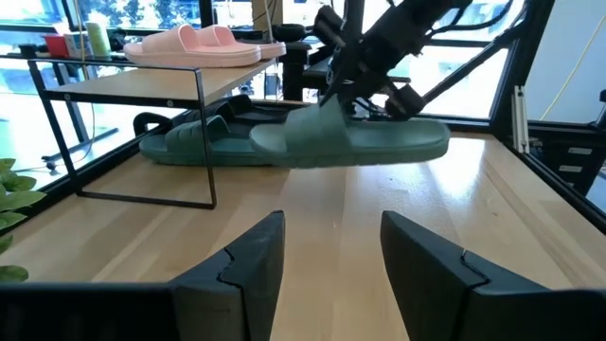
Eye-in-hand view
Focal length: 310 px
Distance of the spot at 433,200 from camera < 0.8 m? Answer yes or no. yes
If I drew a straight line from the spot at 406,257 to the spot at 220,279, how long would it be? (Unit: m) about 0.05 m
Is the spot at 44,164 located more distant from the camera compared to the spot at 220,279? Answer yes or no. yes
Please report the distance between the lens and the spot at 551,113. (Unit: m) about 2.52 m
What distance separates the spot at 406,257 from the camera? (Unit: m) about 0.08 m
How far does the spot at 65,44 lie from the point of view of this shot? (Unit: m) about 2.03 m
